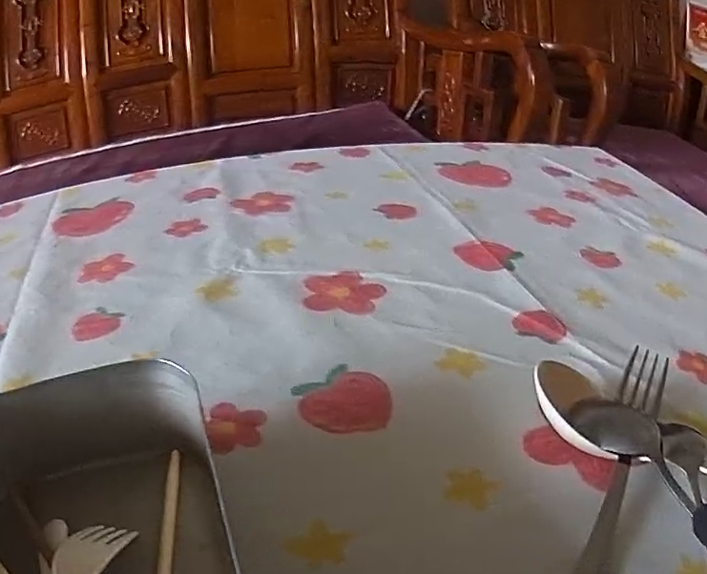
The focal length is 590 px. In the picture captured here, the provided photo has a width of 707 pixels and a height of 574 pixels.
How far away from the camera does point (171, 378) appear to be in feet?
0.771

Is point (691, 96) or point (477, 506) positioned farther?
point (691, 96)

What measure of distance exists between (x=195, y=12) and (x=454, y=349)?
108.6 centimetres

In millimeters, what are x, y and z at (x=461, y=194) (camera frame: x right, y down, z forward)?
(100, -90, 550)

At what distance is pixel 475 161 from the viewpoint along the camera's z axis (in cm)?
64.5

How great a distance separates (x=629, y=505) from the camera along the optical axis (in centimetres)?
23.7

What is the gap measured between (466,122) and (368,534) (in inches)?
34.75

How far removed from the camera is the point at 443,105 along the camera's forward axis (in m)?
1.067

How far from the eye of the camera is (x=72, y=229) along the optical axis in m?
0.492

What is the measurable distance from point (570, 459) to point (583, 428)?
0.062 feet

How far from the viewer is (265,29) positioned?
117.8 centimetres

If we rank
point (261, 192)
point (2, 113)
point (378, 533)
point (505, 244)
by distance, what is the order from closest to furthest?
point (378, 533), point (505, 244), point (261, 192), point (2, 113)

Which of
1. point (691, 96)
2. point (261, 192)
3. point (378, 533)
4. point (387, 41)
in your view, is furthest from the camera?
point (691, 96)

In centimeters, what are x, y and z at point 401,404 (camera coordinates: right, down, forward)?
(2.4, 6.0, 29.5)

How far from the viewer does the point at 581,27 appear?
133.5 centimetres

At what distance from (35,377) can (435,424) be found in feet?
0.770

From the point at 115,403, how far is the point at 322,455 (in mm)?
98

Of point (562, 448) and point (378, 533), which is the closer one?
point (378, 533)

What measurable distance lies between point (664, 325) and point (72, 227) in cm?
49.5

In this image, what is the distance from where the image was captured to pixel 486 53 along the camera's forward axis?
90.1cm

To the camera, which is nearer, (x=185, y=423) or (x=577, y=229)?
(x=185, y=423)

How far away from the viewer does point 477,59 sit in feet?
3.038

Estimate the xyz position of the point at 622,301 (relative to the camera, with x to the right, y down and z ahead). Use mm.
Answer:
(194, 4, 396)
